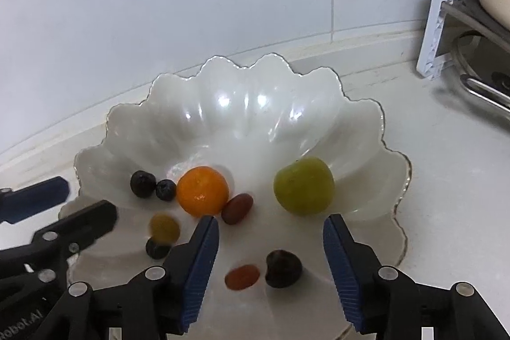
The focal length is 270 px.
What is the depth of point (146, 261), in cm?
20.7
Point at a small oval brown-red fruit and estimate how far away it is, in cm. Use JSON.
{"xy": [237, 207], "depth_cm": 22.5}
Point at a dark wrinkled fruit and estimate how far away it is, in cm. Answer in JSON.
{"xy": [284, 269], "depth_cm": 18.1}
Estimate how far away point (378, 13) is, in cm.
31.3
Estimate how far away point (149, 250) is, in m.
0.207
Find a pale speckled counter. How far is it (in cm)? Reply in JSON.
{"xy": [466, 197], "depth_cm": 22.4}
